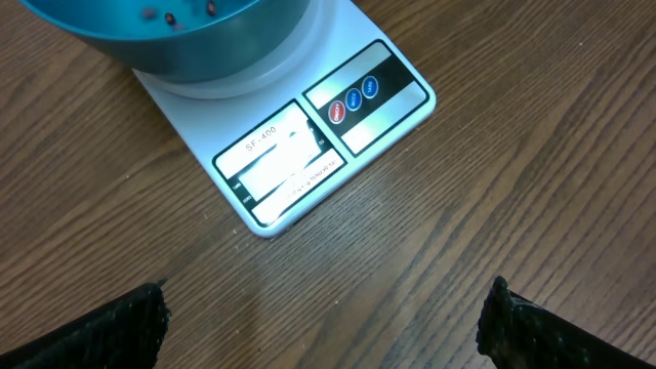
Prompt: How much do the fingers need to go left or right to get in line with the white scale located at (283, 137)? (in centimeters)
Response: left 2.9

Prompt: How far forward of the tool tip is the blue bowl located at (221, 34), along the tool axis? (in centimeters) Leave out the unit.
Response: 9.3

Prompt: How far ahead, along the approach direction, is the white scale located at (283, 137) from the gripper fingers? (in centimeters) Leave out the unit.
Response: 13.5

Prompt: Determine whether the gripper is lined up with the blue bowl located at (221, 34) to a tolerance of 5 cm.
Response: No

Prompt: State the up/down offset of the white scale located at (283, 137) from the gripper's pointing line in the gripper's frame. (in centimeters)
Response: up 0.5

